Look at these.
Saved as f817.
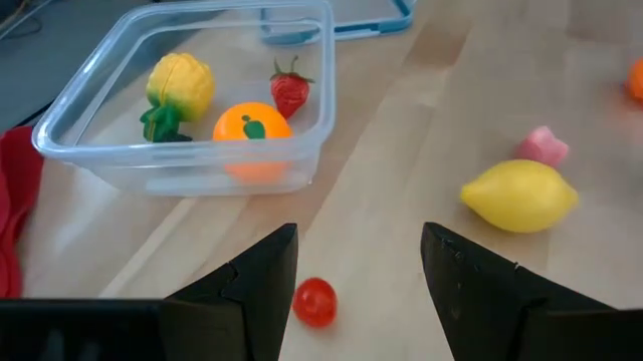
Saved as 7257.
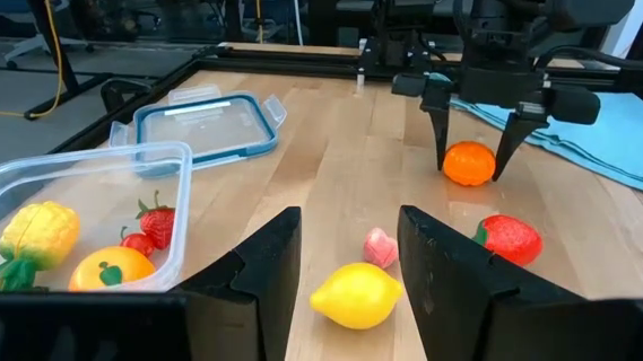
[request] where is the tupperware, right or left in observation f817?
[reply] Left
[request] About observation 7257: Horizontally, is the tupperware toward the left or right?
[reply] Left
